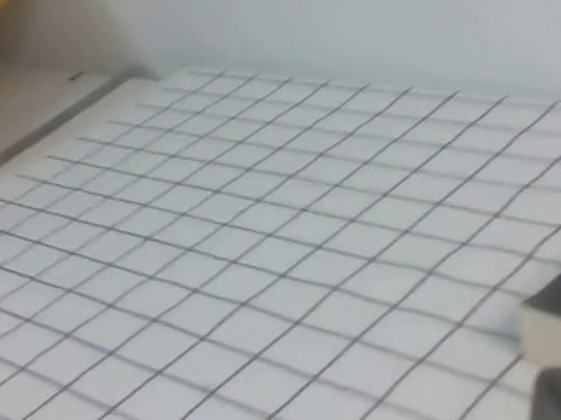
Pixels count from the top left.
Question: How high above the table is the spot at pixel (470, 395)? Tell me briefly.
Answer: The spot at pixel (470, 395) is 0.0 in above the table.

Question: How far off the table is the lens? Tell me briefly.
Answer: The camera is 14.5 in above the table.

